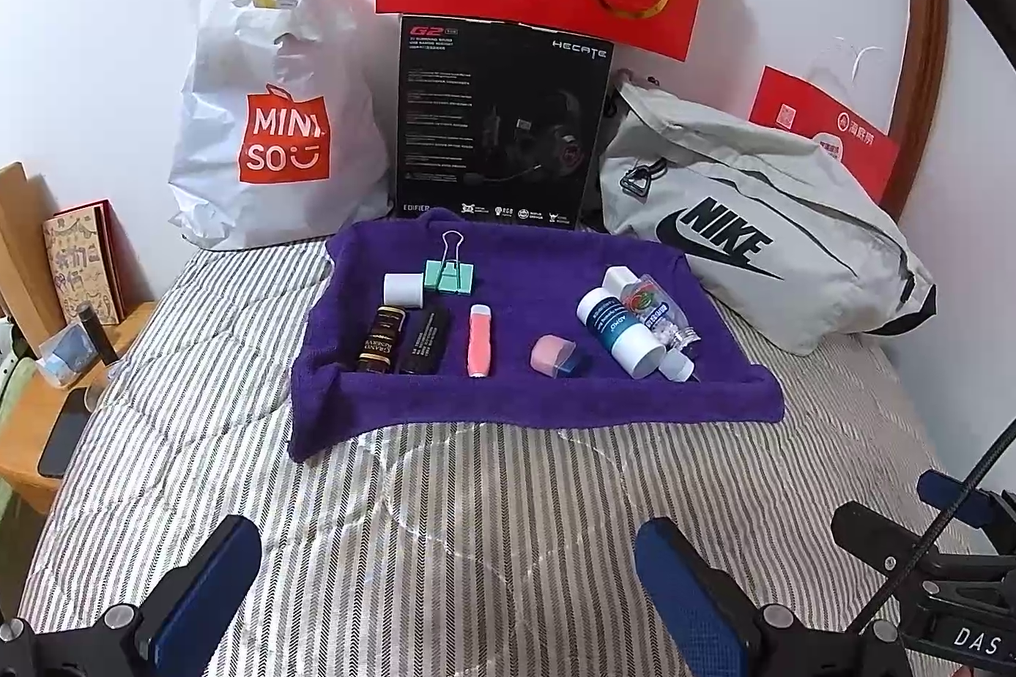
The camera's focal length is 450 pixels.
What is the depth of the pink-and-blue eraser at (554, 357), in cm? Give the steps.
Actual size ≈ 3.5 cm
Endpoints: (532, 349), (578, 366)
Size in pixels = √((578 − 532)² + (366 − 349)²) = 49 px
Depth = focal length × actual size ÷ size in pixels = 450 × 3.5 ÷ 49 = 32.1 cm
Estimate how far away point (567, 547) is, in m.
0.242
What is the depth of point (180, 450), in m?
0.269
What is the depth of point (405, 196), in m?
0.462
